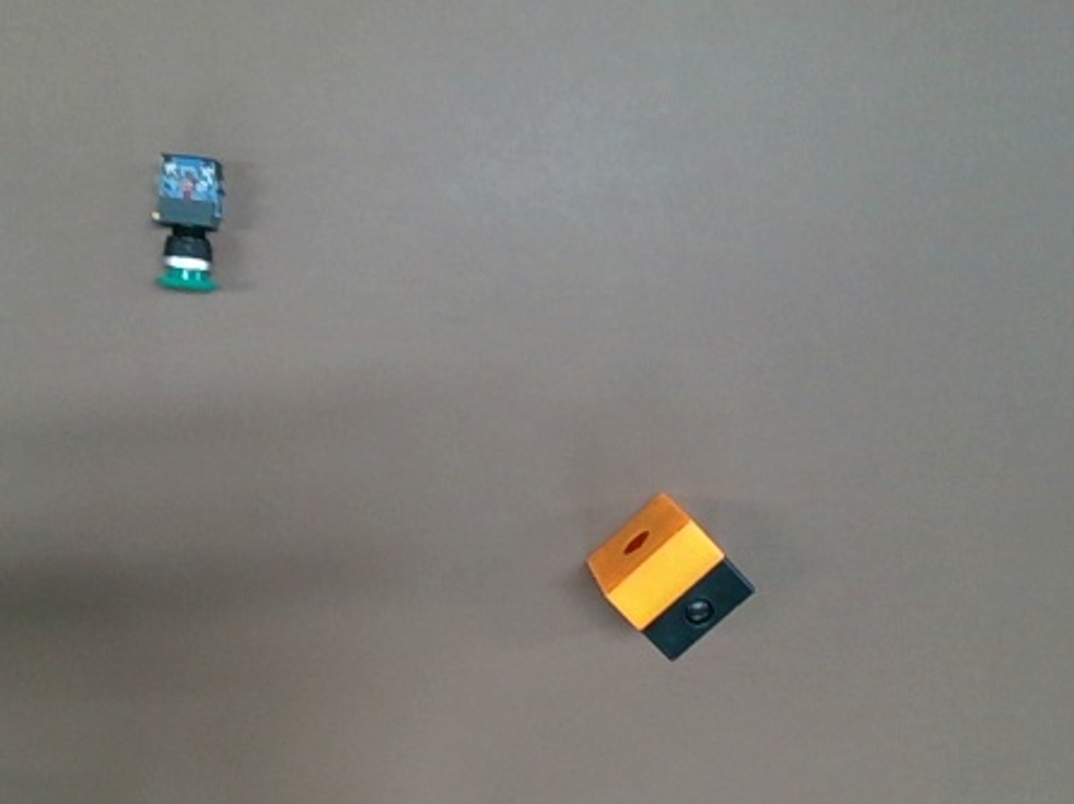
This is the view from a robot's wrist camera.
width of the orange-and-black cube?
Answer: 0.089 m
